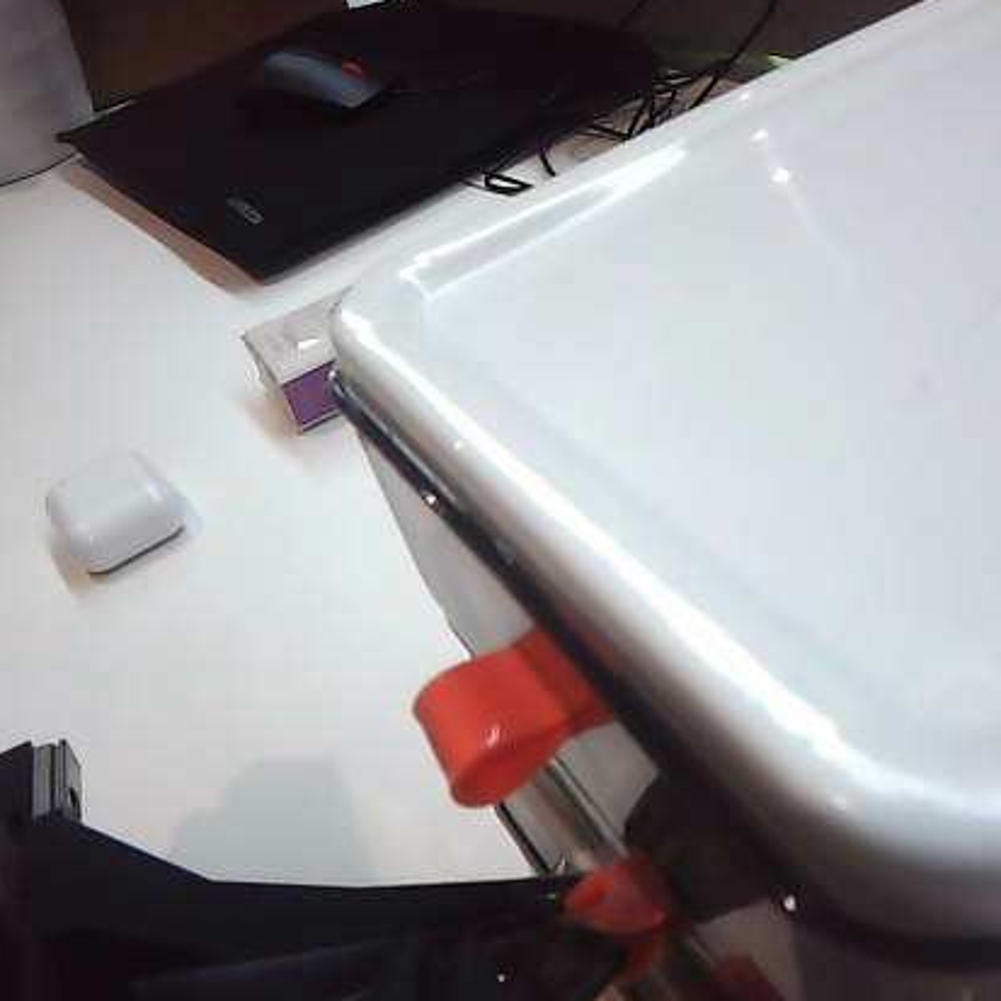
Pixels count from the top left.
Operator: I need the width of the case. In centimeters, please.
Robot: 4.6
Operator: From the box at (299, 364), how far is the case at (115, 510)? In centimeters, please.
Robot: 9.1
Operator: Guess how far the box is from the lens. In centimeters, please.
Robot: 43.9
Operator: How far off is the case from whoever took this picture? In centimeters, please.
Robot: 40.3
